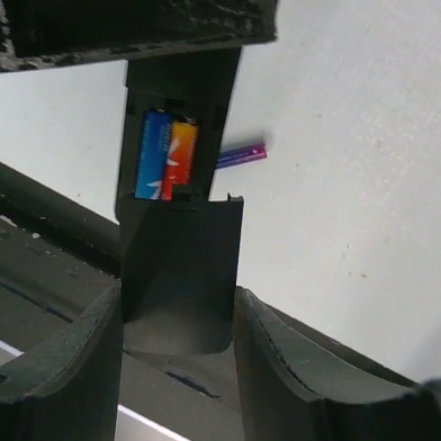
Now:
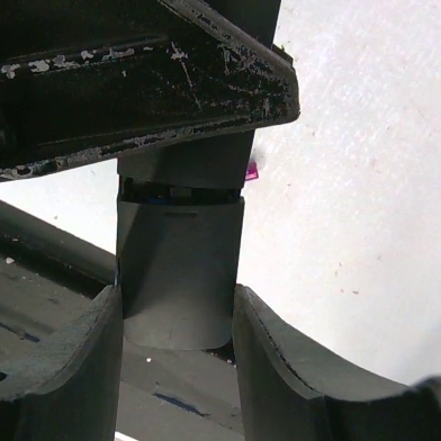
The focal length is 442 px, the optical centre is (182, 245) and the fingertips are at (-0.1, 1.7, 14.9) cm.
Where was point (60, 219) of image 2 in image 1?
[82, 197]
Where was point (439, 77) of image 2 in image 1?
out of view
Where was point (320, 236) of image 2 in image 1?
[327, 217]
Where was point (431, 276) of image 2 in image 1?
[440, 261]
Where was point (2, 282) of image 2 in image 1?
[29, 256]
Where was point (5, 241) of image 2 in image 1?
[33, 218]
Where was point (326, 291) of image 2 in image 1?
[334, 274]
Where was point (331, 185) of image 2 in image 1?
[337, 166]
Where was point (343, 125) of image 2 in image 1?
[349, 107]
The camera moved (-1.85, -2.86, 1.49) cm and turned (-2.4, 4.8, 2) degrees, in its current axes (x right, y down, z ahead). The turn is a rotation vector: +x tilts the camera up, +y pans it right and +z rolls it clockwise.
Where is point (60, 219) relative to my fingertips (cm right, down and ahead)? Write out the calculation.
In image 1: (82, 197)
Lens distortion: small
Corrected for the turn = (82, 197) rotated by (2.4, -4.8, -2) degrees = (40, 181)
Shift in y = 181 - 219 = -38 px
Pixels from centre = 181 - 245 = -64 px
Depth = (focal length * move down - pixels from centre * move ahead) / shift = (442 * (-2.86) - (-64) * 1.49) / (-38) = (-1264.12 - (-95.36)) / (-38) = -1168.76 / (-38) = 30.8 cm
Right of the camera = (x - centre x) * depth / focal length = (60 - 182) * 30.8 / 442 = -8.5 cm
Down from the camera = (y - centre y) * depth / focal length = (219 - 245) * 30.8 / 442 = -1.8 cm
From the fingertips = (right, down, depth) - fingertips = (-8.5, -1.8, 30.8) - (-0.1, 1.7, 14.9) = (-8.4, -3.5, 15.9) cm
If I closed now, would that point be between the fingertips? no
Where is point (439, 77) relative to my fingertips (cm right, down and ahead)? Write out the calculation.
In image 1: out of view, so can't triangulate
Depth by eye ≈ 24.2 cm
Right of the camera ≈ 14.3 cm
Down from the camera ≈ -9.3 cm
From the fingertips = (right, down, depth) - fingertips = (14.3, -9.3, 24.2) - (-0.1, 1.7, 14.9) = (14.4, -11.0, 9.3) cm
If I closed now, would that point be between the fingertips? no
